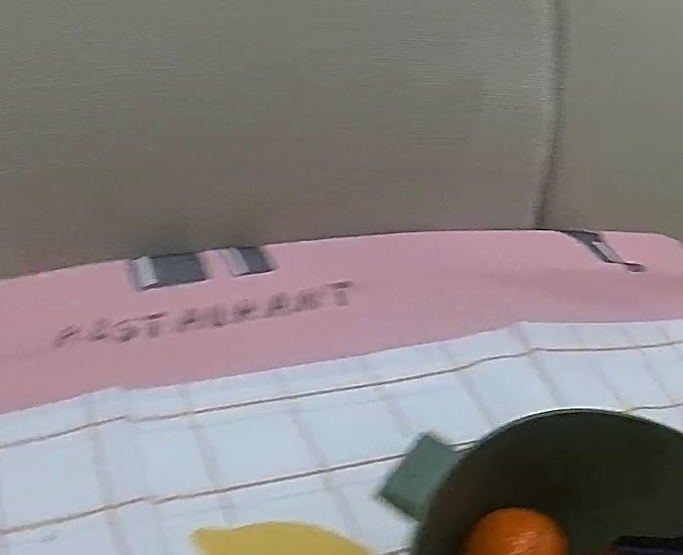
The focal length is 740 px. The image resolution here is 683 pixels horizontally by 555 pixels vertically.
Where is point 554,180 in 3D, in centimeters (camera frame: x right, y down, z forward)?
(16.3, -7.9, 55.3)

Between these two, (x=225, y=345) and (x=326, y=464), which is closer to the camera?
(x=326, y=464)

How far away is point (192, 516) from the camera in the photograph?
28.6 cm

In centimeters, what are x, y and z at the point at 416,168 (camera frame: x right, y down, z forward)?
(5.1, -7.6, 50.4)

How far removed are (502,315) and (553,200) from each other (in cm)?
16.7

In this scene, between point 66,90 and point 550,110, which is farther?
point 550,110

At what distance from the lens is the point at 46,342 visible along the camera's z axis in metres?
0.359

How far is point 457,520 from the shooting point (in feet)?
0.788

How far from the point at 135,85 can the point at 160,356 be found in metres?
0.167

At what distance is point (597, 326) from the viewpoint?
45.5 cm

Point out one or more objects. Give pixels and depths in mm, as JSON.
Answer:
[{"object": "green colander bowl", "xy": [573, 457], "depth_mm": 270}]

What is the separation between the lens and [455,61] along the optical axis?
49.5 cm

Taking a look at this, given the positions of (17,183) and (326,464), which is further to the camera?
(17,183)

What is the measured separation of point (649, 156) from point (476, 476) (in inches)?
17.03

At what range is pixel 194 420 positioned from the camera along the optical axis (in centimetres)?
33.1

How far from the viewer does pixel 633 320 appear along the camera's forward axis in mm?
474

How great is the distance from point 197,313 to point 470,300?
0.161 meters

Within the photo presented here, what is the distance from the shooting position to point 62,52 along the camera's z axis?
39.6 centimetres
